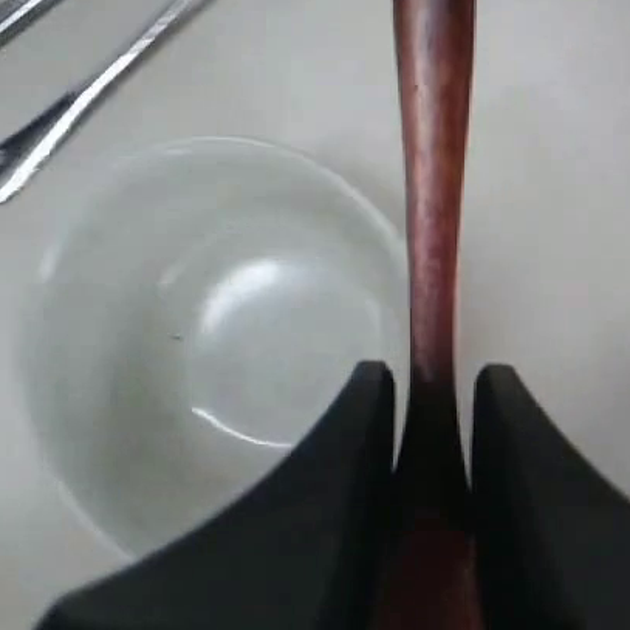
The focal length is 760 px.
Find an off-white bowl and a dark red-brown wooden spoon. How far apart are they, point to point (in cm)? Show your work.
Off-white bowl: at (206, 336), depth ≈ 27.2 cm
Dark red-brown wooden spoon: at (434, 119), depth ≈ 10.3 cm
Difference in the image plane ≈ 9.3 cm
Depth difference = 27.2 − 10.3 = 16.9 cm
Straight-line distance = √(difference in the image plane² + depth difference²) = √(9.3² + 16.9²) = 19.3 cm
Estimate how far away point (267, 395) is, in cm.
26.8
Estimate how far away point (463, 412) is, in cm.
25.6
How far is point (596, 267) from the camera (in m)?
0.25
